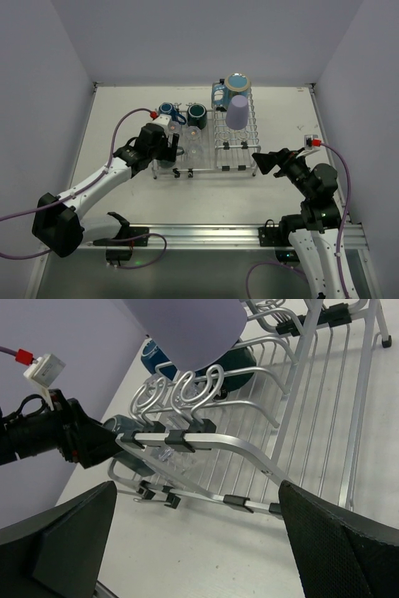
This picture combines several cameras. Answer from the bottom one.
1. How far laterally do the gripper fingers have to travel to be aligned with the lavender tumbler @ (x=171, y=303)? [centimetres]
left 1.7cm
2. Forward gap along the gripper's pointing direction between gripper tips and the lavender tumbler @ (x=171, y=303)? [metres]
0.113m
